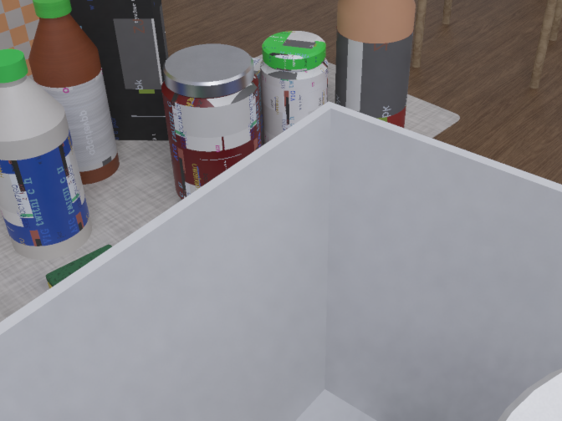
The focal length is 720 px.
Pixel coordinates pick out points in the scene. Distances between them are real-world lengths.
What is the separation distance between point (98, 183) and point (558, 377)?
548 mm

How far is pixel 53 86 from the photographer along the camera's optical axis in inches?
24.63

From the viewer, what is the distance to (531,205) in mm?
308

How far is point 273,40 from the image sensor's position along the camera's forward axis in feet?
2.060

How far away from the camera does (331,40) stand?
2.551 m

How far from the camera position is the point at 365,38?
0.619 metres

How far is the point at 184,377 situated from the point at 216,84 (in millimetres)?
293

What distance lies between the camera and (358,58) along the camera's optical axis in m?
0.632

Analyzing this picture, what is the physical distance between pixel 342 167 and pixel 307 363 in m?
0.142

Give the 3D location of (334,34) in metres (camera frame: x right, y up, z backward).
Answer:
(0.192, 0.635, -2.590)

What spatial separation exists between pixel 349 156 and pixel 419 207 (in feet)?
0.144

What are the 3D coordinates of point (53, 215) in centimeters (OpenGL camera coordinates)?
(-18.4, -0.4, -58.1)

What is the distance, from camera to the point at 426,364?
15.99 inches

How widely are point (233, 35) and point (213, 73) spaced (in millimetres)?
2091

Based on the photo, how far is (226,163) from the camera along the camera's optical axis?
61.5 cm

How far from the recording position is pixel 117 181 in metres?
0.692

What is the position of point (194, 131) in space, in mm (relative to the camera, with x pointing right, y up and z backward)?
(-72, 66, -596)

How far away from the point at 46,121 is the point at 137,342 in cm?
29.5
